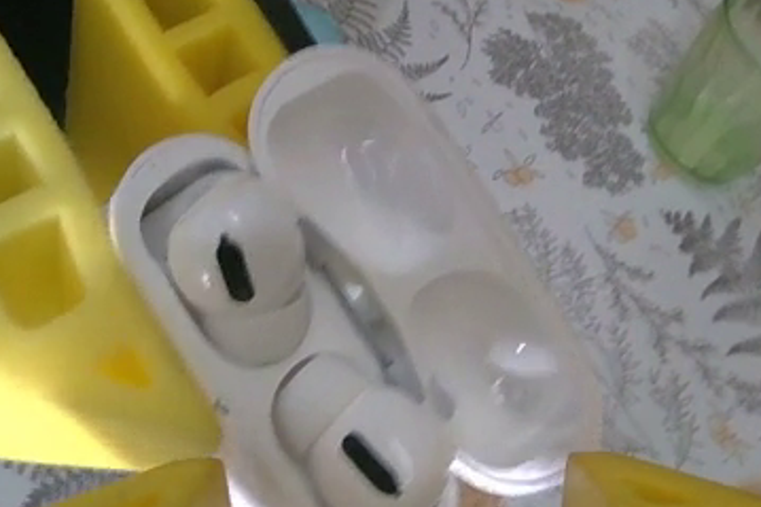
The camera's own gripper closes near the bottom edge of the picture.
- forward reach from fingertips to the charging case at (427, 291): 1.4 centimetres
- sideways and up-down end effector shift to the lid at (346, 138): left: 0.6 centimetres; up: 3.4 centimetres
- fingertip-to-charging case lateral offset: right: 0.4 centimetres
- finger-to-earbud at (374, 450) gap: 0.6 centimetres
